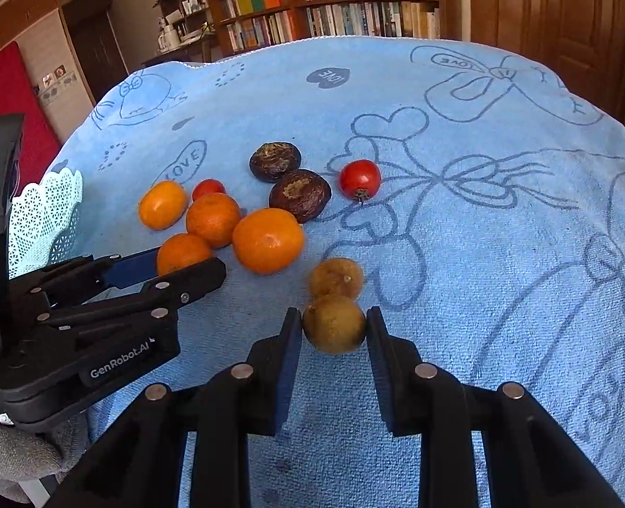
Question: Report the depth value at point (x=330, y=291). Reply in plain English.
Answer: The camera is 13.8 centimetres from point (x=330, y=291).

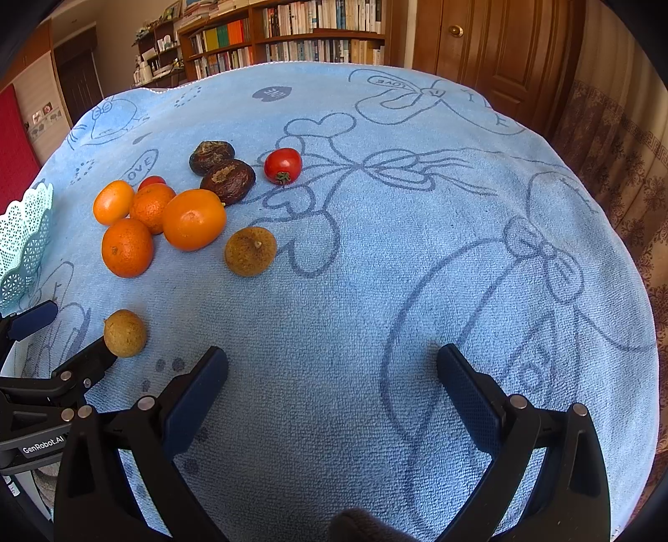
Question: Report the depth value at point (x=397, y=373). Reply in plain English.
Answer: The camera is 10.3 centimetres from point (x=397, y=373).

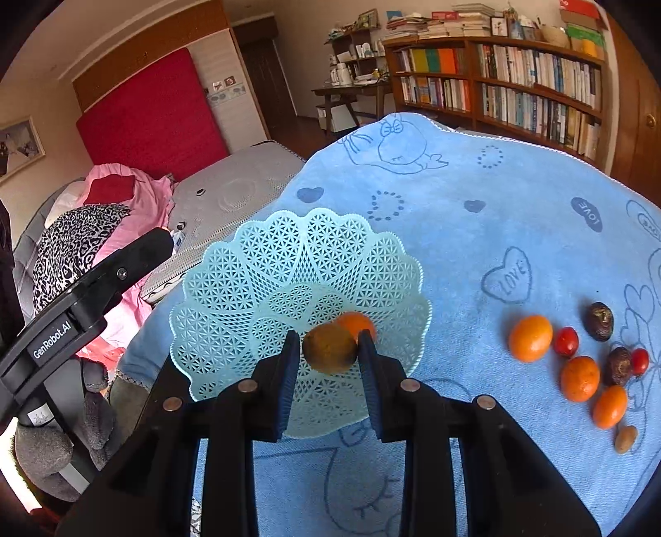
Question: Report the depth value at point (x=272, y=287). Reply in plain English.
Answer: The camera is 26.5 centimetres from point (x=272, y=287).

